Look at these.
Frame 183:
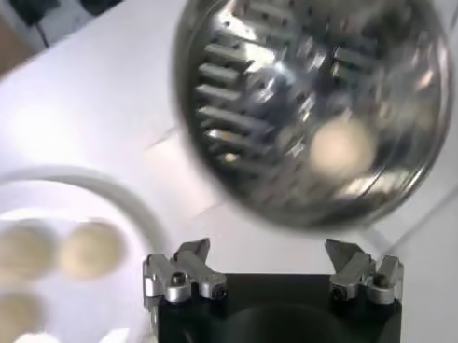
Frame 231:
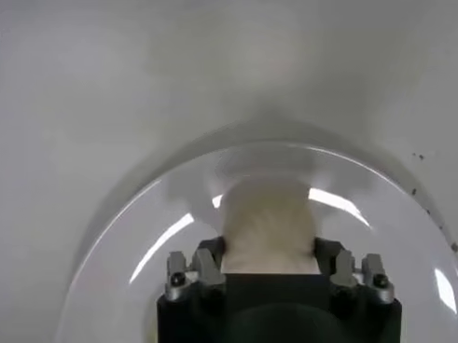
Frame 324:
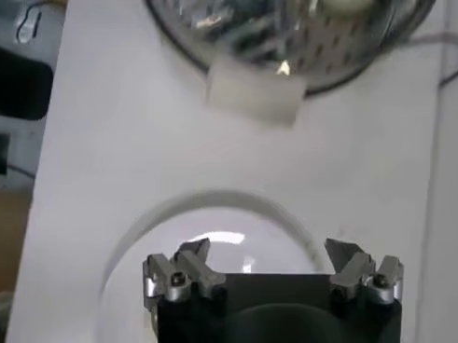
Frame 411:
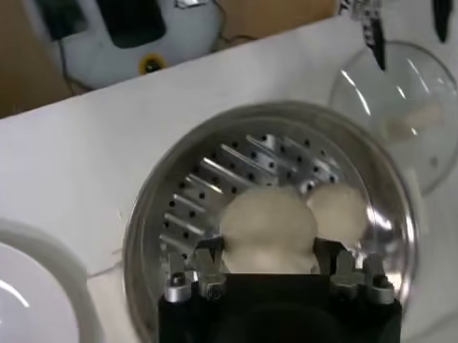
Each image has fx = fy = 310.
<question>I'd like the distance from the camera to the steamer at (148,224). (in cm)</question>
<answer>33.5cm.</answer>
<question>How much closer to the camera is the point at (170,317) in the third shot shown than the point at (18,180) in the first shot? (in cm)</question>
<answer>32.7cm.</answer>
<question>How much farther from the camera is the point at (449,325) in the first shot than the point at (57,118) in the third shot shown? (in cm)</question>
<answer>9.7cm.</answer>
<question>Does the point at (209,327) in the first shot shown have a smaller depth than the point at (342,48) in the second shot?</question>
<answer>Yes.</answer>
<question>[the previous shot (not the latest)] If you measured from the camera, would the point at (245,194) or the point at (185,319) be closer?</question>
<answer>The point at (185,319).</answer>
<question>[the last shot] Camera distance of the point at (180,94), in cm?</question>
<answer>49.0cm.</answer>
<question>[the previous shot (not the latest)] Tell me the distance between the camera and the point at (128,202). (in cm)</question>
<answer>43.2cm.</answer>
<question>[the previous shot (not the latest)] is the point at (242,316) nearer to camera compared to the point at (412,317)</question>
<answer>Yes.</answer>
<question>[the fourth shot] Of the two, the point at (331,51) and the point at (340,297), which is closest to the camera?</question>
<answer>The point at (340,297).</answer>
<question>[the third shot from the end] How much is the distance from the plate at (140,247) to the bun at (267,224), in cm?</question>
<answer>9.7cm.</answer>
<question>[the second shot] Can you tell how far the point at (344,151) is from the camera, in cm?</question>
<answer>24.7cm.</answer>
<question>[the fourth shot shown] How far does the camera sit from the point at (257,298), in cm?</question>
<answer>14.6cm.</answer>
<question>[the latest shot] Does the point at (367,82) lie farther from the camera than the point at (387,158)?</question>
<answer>Yes.</answer>
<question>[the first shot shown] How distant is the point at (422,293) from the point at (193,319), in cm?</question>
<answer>56.3cm.</answer>
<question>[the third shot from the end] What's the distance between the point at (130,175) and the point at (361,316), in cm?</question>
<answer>19.1cm.</answer>
